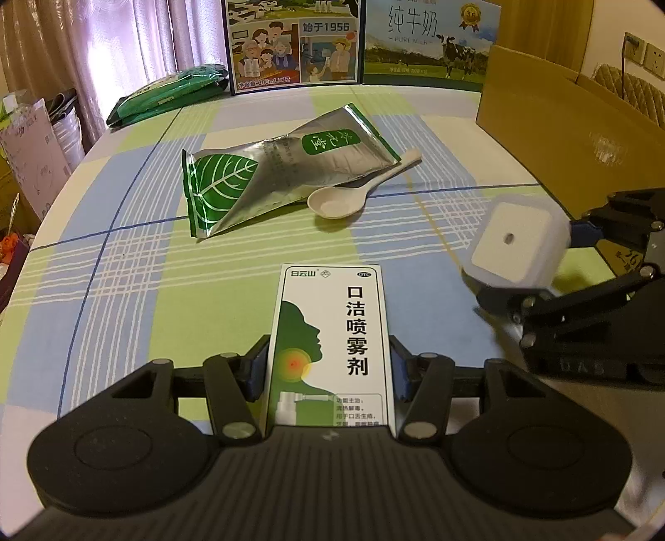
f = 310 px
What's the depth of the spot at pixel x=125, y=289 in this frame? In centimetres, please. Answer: about 19.4 centimetres
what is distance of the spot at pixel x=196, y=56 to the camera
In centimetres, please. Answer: about 102.0 centimetres
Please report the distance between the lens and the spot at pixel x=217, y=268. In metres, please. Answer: about 0.209 metres
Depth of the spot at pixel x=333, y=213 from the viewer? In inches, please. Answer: about 9.7 inches
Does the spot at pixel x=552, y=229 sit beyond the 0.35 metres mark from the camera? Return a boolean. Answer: false
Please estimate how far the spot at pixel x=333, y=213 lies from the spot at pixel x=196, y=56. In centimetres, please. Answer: about 129.7 centimetres
